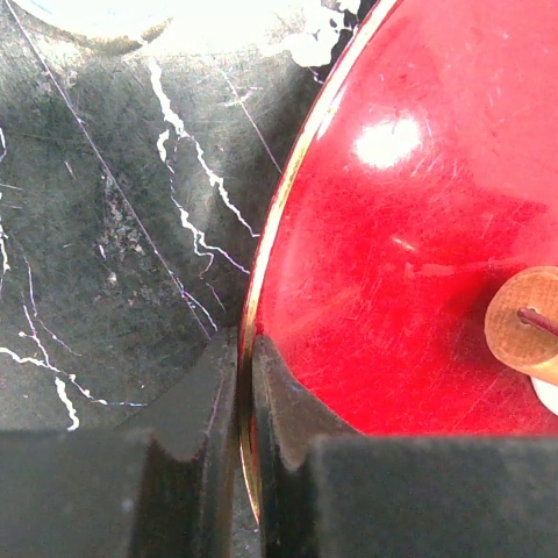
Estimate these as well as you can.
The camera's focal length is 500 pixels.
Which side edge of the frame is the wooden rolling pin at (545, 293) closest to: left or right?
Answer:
Right.
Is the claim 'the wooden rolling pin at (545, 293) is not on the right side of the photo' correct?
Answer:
No.
